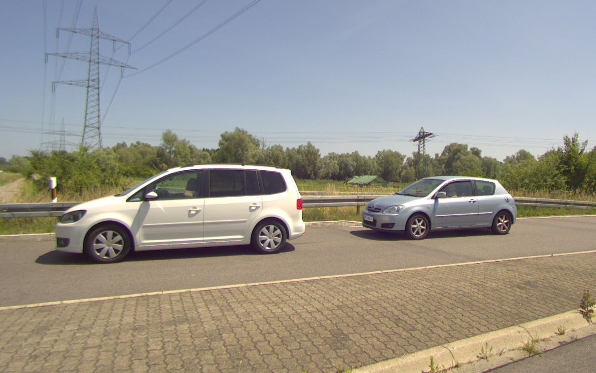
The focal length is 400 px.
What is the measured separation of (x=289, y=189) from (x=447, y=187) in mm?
4581

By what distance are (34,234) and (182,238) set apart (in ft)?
13.2

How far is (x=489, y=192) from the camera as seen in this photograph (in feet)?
32.5

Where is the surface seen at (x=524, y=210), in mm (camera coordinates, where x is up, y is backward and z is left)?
(-865, -14514, -8497)

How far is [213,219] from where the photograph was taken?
7263 mm

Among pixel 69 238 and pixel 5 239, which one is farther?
pixel 5 239

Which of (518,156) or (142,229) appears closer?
(142,229)

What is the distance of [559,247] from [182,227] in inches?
296

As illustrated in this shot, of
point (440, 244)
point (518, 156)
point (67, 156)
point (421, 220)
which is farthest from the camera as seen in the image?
point (518, 156)

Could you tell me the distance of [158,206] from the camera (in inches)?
275

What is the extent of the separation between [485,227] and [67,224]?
31.5 feet

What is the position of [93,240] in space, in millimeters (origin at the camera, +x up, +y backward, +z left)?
(-823, -6774, 3268)

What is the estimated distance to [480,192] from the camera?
9794 mm

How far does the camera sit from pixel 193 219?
713 cm

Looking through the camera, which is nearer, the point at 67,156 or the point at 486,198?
the point at 486,198

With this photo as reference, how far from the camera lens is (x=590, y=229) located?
1017 centimetres

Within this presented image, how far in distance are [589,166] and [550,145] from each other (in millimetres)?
3042

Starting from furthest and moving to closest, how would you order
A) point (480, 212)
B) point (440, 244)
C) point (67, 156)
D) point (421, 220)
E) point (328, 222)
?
1. point (67, 156)
2. point (328, 222)
3. point (480, 212)
4. point (421, 220)
5. point (440, 244)

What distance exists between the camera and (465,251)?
757 cm

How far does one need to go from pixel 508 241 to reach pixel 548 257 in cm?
220

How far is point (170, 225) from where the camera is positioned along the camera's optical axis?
7047mm

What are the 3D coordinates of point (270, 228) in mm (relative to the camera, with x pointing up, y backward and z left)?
(-755, -7579, 503)

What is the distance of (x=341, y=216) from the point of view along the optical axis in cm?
1160
